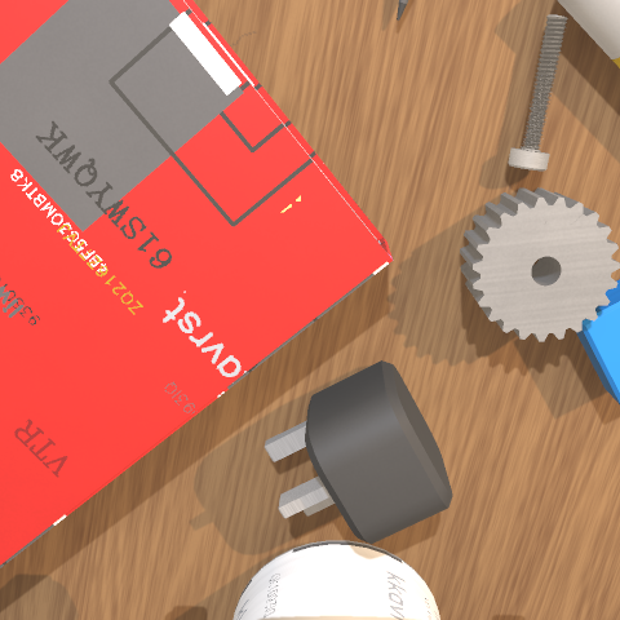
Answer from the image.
- TCP advance needed to reach the bolt: 147mm
- jaw tips to the gear forward along the gripper's axis: 120mm
- the book left-right offset from the jaws: Left by 62mm
